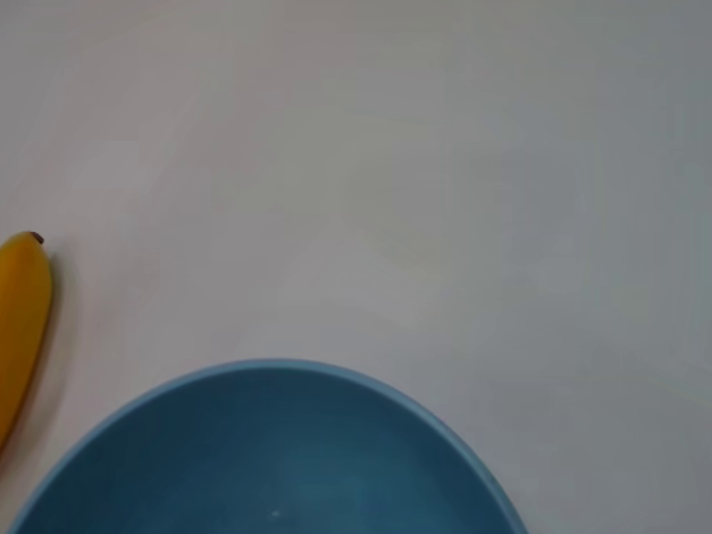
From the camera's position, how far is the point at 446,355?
27.9cm

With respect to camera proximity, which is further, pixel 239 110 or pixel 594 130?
pixel 239 110

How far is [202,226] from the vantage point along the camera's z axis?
0.35 m

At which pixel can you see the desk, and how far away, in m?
[391,166], 0.342 m

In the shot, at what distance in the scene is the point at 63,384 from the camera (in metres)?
0.33

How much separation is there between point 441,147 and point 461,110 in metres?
0.03

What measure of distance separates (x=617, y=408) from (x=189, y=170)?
250mm

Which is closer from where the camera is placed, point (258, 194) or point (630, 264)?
point (630, 264)

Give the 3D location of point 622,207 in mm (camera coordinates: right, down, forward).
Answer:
(114, -25, 294)

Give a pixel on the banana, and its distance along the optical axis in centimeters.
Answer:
[16,325], 32.5 centimeters

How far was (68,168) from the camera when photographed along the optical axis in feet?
1.34

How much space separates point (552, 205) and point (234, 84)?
20.8 centimetres

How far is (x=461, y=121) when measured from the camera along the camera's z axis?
34.6cm

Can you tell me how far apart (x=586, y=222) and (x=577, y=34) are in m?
0.12

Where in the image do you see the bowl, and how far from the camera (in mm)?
[278, 461], 251 mm

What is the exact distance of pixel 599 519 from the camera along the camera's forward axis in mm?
234

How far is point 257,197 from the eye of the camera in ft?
1.17

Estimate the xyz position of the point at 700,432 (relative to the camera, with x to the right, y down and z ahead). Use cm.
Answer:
(12.0, 5.8, 24.1)

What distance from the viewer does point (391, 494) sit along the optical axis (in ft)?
0.79
